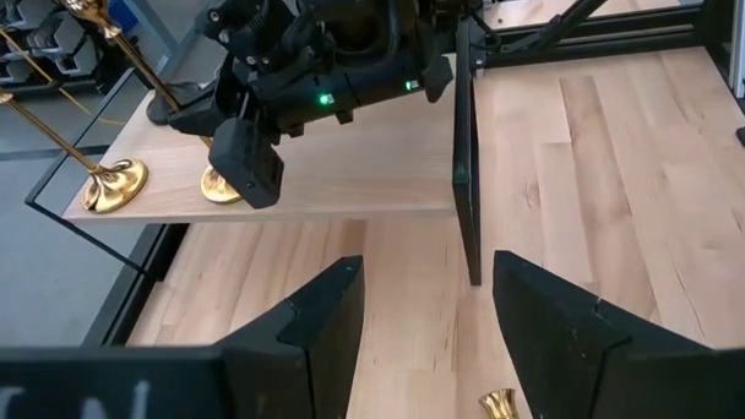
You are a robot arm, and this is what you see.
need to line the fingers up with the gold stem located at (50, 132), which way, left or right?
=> Confirmed: left.
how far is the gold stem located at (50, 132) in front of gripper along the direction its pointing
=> Still 10.0 in.
